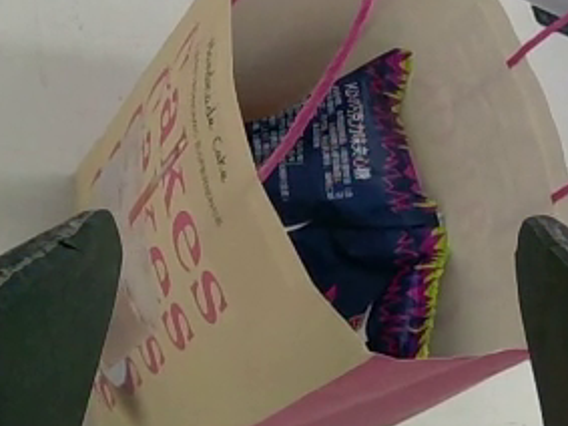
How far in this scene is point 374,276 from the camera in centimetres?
39.7

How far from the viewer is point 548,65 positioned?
3.081ft

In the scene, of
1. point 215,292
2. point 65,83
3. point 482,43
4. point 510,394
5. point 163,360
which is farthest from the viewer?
point 510,394

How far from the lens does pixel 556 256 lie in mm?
120

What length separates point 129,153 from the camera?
38.4cm

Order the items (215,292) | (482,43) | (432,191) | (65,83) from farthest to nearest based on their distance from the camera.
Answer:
1. (65,83)
2. (432,191)
3. (482,43)
4. (215,292)

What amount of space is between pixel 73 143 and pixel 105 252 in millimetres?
401

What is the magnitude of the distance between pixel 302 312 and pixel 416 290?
0.131 meters

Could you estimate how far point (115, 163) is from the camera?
0.414 metres

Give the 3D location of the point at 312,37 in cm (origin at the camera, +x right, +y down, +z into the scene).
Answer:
(1.5, -9.5, 41.9)

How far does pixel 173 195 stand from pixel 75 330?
0.188 metres

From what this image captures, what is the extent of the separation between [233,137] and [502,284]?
0.511ft

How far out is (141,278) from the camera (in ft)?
1.155

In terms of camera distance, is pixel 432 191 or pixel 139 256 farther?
pixel 432 191

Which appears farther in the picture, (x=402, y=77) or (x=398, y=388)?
(x=402, y=77)

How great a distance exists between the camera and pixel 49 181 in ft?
1.681

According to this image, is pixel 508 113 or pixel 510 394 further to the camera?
pixel 510 394

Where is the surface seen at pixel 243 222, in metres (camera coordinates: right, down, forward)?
(-0.013, 0.003, 0.274)

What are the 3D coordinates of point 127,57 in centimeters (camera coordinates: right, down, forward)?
(-11.6, -11.7, 59.1)

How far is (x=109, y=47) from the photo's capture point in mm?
587

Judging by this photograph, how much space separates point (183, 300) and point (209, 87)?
0.281 ft

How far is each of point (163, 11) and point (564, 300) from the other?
1.850ft

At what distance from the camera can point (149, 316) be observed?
35.2 centimetres
